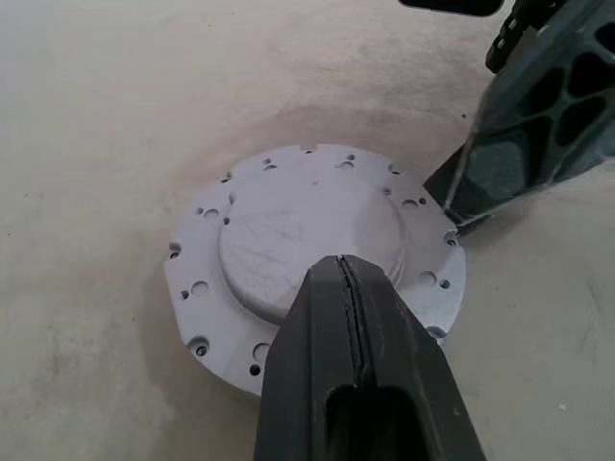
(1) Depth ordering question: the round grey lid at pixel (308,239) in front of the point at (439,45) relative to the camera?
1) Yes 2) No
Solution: 1
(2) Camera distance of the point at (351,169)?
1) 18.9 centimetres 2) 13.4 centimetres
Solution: 2
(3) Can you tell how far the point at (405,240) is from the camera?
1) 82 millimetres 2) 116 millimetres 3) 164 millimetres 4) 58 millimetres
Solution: 2
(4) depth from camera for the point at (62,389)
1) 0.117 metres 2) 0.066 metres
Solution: 1
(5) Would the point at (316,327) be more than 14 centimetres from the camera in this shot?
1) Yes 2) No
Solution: 2
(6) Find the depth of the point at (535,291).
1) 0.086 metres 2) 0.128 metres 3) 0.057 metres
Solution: 2
